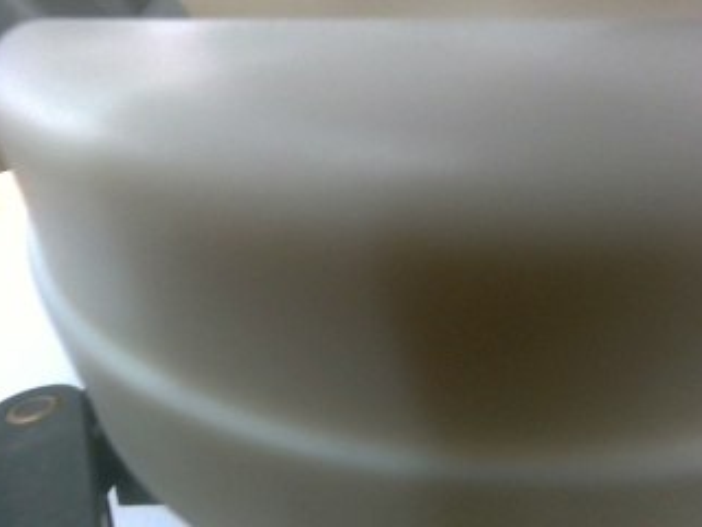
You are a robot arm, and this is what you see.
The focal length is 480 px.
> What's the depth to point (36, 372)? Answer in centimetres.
15.8 centimetres.
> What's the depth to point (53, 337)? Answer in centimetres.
17.0 centimetres.
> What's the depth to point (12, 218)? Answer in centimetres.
23.1 centimetres.
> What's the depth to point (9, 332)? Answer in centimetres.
17.2 centimetres.
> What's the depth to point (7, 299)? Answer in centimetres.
18.6 centimetres.
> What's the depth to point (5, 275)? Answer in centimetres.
19.8 centimetres.
